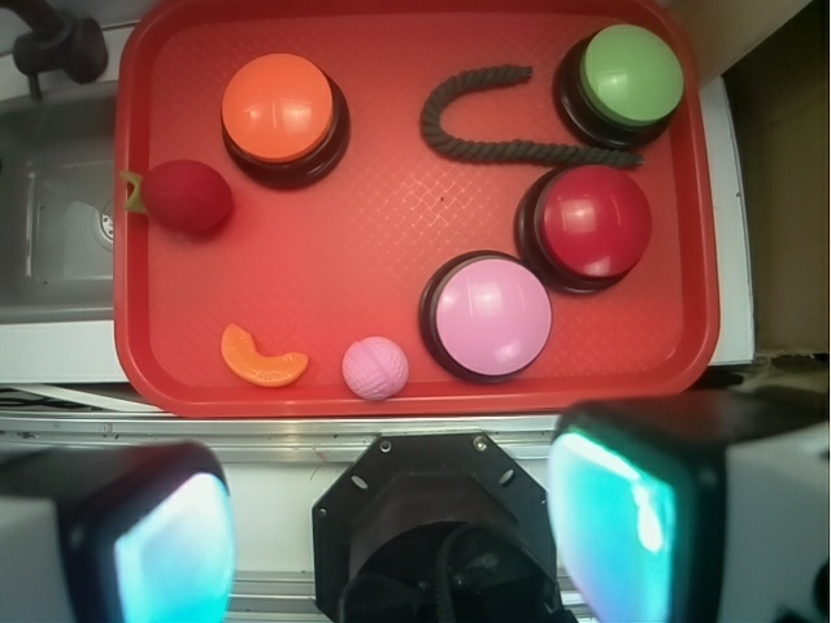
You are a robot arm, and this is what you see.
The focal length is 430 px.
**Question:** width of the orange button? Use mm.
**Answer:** 69mm

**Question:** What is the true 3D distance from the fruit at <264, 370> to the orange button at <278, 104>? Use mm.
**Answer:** 169mm

